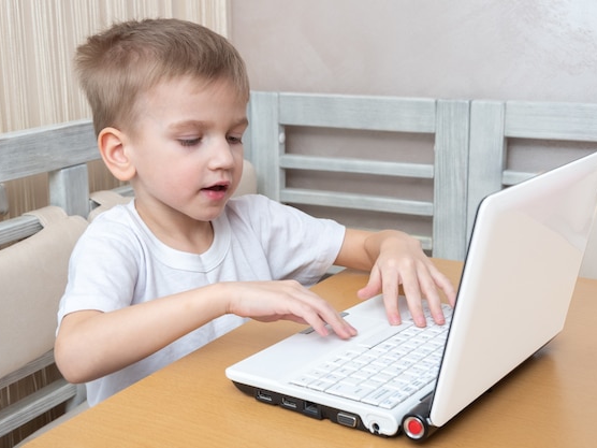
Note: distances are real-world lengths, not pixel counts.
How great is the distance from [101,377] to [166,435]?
0.29 m

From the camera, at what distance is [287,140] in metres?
2.05

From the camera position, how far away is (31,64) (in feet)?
4.83

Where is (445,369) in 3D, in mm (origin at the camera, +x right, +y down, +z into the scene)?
(114, 113, 633)

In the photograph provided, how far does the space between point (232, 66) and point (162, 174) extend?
174 millimetres

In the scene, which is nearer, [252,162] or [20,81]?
[20,81]

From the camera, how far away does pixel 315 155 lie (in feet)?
6.64

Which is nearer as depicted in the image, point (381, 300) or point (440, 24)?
point (381, 300)

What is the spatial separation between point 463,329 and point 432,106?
1219mm

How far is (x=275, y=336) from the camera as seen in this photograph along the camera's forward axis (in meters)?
0.92

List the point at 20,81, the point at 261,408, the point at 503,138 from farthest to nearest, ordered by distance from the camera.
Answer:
the point at 503,138 > the point at 20,81 > the point at 261,408

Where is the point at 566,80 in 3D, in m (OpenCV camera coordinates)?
(0.56, -0.30, 1.69)

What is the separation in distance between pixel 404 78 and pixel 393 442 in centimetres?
130

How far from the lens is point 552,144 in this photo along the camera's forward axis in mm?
1730

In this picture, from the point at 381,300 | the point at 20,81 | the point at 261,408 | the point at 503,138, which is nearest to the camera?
the point at 261,408

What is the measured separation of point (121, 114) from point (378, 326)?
17.8 inches

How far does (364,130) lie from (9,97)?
0.84 meters

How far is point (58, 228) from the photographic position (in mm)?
1326

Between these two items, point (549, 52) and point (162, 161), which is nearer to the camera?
point (162, 161)

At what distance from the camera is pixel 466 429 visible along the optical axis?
27.7 inches

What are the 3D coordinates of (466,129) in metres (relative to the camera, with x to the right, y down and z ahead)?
(0.36, -0.20, 1.75)

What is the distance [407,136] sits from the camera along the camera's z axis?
189cm

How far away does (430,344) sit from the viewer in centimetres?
84
